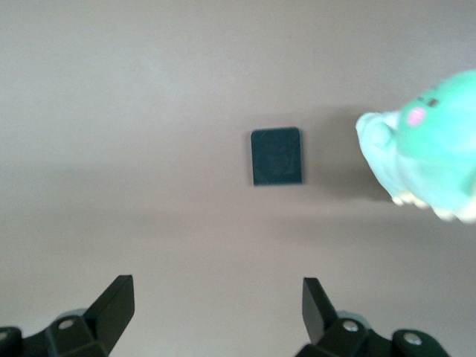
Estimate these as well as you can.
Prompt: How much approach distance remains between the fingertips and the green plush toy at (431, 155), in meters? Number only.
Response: 0.094

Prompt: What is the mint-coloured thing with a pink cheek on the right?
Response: A plush toy

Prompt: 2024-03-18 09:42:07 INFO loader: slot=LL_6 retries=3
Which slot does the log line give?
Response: The log line gives the slot as LL_6.

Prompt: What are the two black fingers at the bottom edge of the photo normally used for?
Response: Gripping and picking up objects

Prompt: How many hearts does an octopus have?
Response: An octopus has three hearts.

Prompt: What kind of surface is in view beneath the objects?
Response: It is a plain, smooth, pale greyish surface.

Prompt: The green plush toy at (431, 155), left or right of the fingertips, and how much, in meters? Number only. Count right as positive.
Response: 0.180

